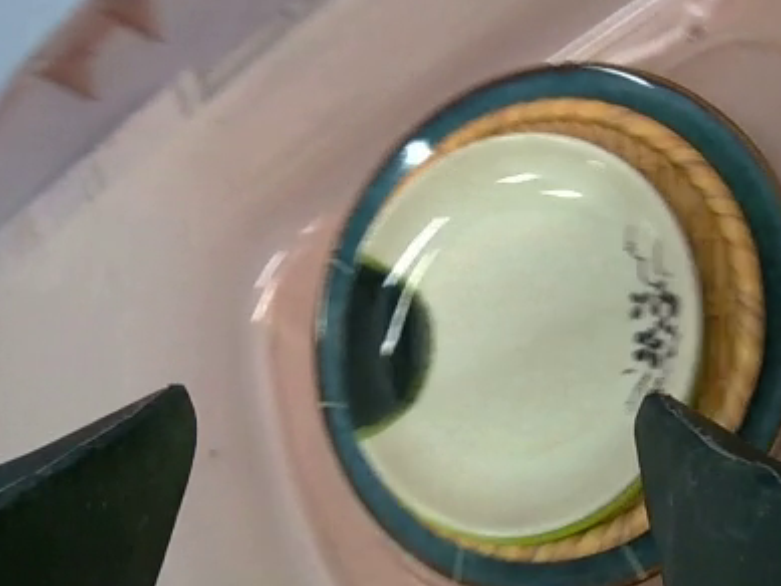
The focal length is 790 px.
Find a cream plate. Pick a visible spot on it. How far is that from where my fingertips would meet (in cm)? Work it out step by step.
Where the fingertips would meet: at (412, 412), depth: about 14.9 cm
Cream plate: at (541, 257), depth: about 30.1 cm
Forward = object depth - fingertip depth = 30.1 - 14.9 = 15.2 cm
Right of the fingertips: about 4.3 cm
Down from the fingertips: about -4.2 cm
Straight-line distance = sqrt(forward^2 + right^2 + down^2) = sqrt(15.2^2 + 4.3^2 + (-4.2)^2) = 16.3 cm
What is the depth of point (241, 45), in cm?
49.7
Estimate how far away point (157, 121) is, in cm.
53.3
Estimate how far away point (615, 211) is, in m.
0.29
